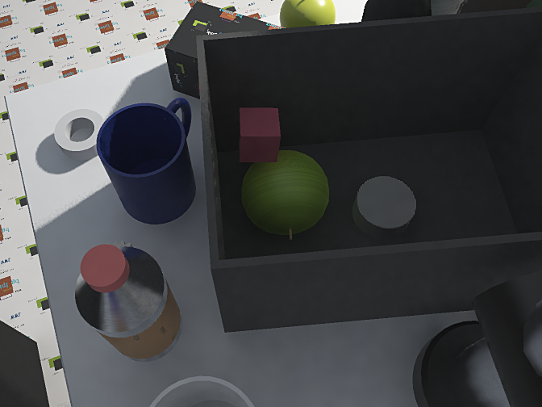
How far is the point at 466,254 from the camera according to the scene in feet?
1.190

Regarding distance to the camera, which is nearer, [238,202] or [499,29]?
[499,29]

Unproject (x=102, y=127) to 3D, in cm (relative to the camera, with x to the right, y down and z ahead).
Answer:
(-15.2, -6.9, 47.2)

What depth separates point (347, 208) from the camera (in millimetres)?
546

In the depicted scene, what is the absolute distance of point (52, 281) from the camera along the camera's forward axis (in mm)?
505

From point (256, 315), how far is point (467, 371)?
16.6cm

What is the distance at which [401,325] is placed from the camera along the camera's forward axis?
1.627 feet

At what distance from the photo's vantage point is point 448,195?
1.823 ft

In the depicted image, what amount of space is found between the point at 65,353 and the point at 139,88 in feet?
1.007

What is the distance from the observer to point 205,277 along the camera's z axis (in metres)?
0.511

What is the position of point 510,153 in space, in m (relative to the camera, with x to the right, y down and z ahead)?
(0.235, -0.049, 0.538)

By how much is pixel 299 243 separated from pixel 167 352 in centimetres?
16.3

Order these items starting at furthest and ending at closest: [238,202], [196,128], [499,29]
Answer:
[196,128], [238,202], [499,29]

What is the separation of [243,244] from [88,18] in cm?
163.1

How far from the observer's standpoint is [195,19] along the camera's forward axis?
0.571 meters

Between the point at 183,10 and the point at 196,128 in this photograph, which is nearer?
the point at 196,128

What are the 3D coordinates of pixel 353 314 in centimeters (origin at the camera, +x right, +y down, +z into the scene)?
(7.3, 9.8, 47.5)

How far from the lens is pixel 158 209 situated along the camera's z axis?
1.663 ft

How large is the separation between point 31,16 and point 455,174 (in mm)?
1782

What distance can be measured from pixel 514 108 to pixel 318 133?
187mm

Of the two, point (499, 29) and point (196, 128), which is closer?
point (499, 29)

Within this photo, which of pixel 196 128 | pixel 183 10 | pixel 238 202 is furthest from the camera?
pixel 183 10

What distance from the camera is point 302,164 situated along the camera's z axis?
1.562 ft
